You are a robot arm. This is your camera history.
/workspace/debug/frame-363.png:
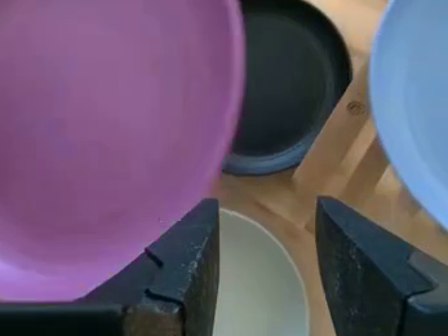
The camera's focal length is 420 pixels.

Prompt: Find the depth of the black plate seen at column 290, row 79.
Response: 428 mm

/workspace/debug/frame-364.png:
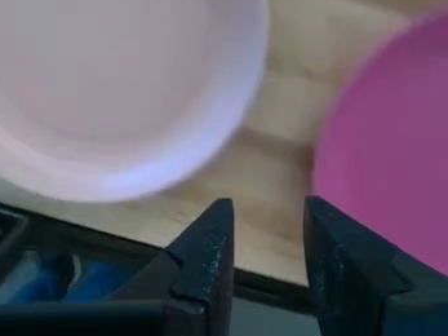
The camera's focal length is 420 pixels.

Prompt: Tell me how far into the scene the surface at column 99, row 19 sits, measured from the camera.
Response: 239 mm

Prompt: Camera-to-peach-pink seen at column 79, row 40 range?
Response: 243 mm

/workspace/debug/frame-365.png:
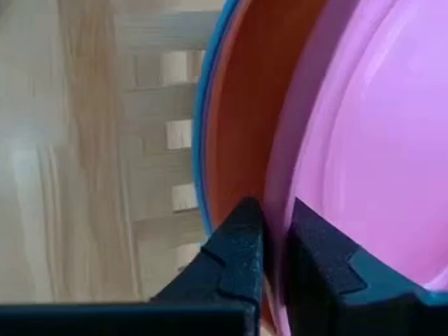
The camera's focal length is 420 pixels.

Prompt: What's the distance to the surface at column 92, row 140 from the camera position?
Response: 323 mm

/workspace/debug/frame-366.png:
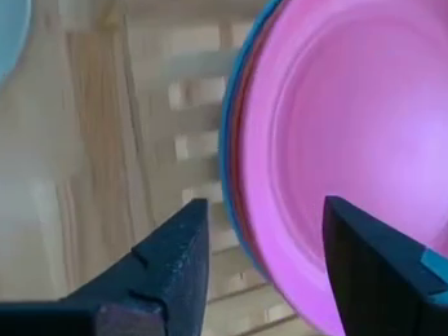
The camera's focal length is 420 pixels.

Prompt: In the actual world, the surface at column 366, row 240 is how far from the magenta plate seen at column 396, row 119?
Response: 145 mm

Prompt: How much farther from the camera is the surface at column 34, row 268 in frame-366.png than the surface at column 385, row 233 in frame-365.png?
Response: 213 mm

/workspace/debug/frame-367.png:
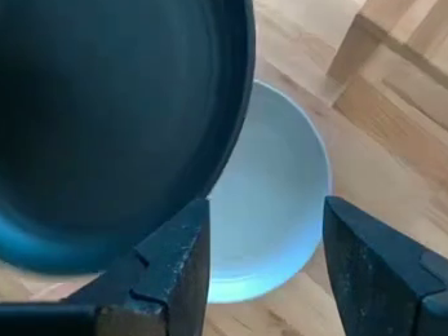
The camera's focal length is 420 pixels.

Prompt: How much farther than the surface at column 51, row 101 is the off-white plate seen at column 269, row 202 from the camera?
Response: 148 mm

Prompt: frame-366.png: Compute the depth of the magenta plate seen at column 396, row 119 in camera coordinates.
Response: 206 mm

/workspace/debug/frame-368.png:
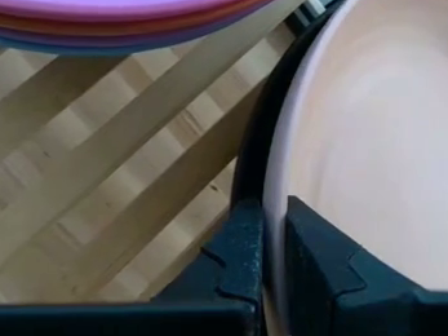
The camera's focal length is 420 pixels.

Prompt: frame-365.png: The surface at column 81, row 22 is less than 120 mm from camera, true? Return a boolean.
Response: False

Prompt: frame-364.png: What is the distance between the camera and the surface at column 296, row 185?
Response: 270 mm

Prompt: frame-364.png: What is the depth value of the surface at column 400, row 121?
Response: 253 mm

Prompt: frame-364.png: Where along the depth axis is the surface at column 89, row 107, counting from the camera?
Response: 255 mm

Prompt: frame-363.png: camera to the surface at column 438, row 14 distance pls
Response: 228 mm

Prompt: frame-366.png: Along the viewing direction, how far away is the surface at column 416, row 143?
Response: 214 mm

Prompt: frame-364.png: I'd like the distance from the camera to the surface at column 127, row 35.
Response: 241 mm

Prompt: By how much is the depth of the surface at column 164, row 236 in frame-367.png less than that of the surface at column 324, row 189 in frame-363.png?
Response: 169 mm

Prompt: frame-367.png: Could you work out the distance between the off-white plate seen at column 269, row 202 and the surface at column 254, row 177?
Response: 25 mm

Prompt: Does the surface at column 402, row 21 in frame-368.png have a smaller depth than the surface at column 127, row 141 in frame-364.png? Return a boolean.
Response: True

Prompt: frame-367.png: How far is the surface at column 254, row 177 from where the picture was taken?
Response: 381 mm

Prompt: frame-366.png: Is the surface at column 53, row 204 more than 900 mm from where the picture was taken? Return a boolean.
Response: False

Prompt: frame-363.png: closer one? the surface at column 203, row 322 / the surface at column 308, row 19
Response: The surface at column 203, row 322

